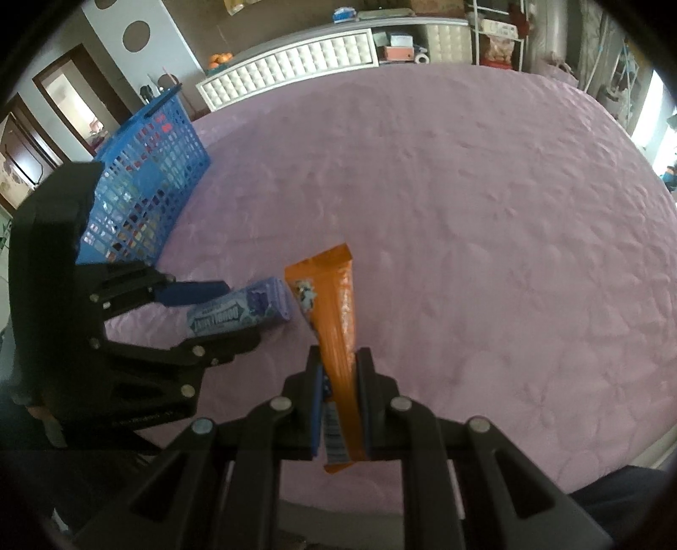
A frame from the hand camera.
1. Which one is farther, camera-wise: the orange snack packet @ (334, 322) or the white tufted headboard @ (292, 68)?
the white tufted headboard
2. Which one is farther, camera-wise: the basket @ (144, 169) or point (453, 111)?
point (453, 111)
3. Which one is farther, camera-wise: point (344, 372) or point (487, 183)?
point (487, 183)
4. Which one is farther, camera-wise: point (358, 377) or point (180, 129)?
point (180, 129)
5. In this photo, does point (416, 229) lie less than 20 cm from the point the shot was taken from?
yep
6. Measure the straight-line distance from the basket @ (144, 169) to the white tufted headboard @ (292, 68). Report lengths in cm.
about 147.9 cm
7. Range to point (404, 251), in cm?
about 16.5 cm
